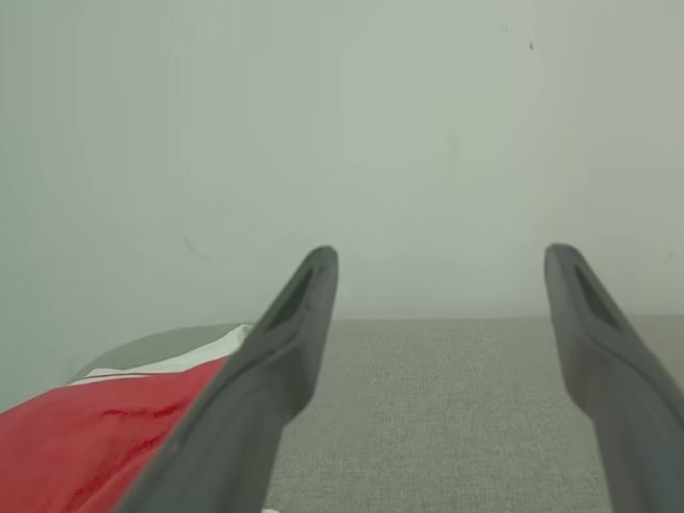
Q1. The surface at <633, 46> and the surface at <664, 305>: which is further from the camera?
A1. surface at <664, 305>

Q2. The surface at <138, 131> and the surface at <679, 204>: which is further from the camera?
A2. surface at <138, 131>

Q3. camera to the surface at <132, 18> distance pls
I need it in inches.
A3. 23.5

